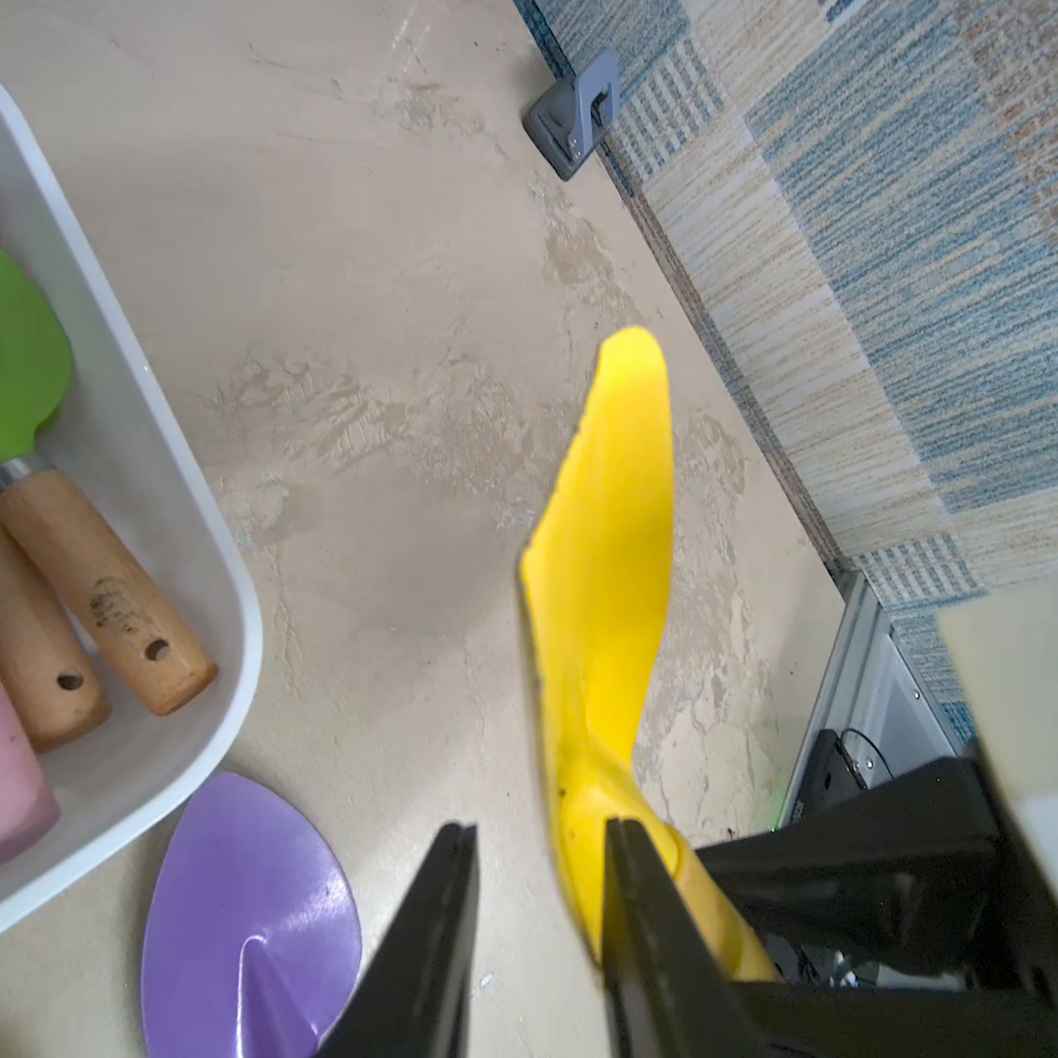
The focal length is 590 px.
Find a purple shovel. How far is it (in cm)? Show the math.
Location: (251, 938)
Edges: (148, 915), (357, 915)
Size in pixels = 357 − 148 = 209 px
Real size ≈ 7.2 cm
Depth = focal length × real size / size in pixels = 590 × 7.2 / 209 = 20.3 cm
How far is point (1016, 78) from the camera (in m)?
0.420
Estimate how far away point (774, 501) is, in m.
0.565
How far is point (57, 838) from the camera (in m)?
0.152
